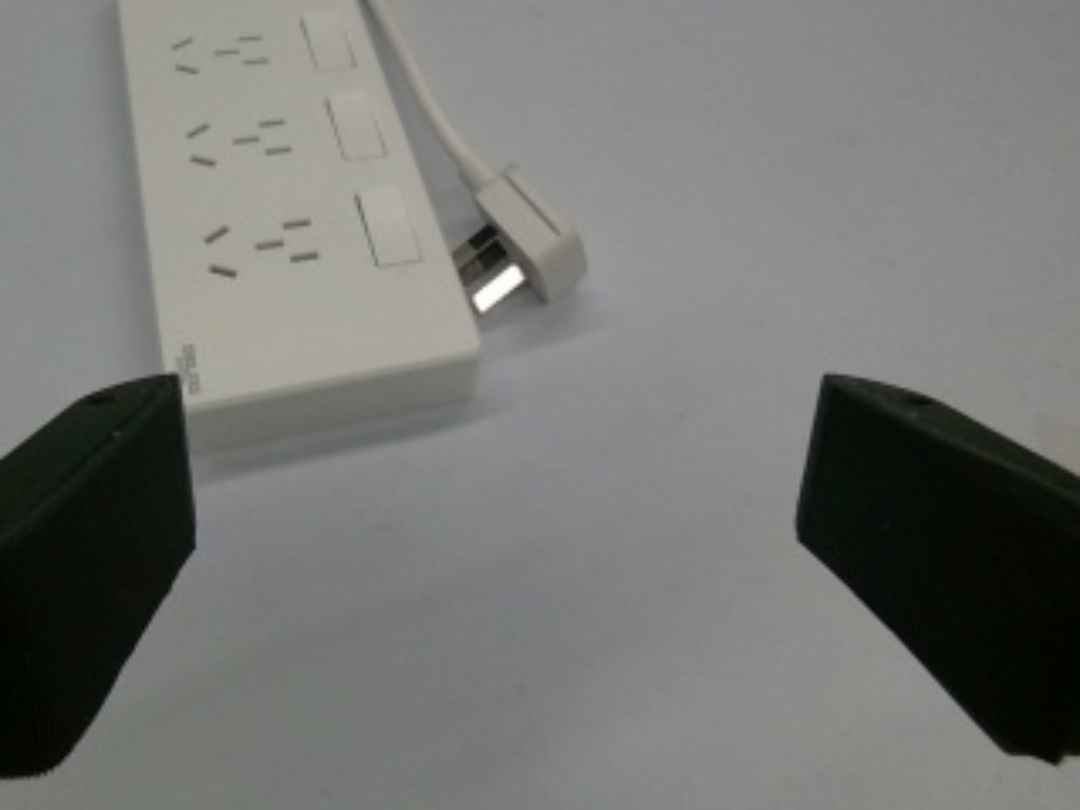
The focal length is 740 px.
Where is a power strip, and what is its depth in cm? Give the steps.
Location: (312, 305)
Edge pixels: (146, 229), (421, 176)
Size in pixels = sqrt((421 - 146)^2 + (229 - 176)^2) = 280 px
Real size: about 8.4 cm
Depth = focal length * real size / size in pixels = 740 * 8.4 / 280 = 22.2 cm
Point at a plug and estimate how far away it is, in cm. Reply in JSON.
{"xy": [524, 248], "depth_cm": 21.3}
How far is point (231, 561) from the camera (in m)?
0.190
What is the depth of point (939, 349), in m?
0.247
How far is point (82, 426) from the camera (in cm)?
8.3
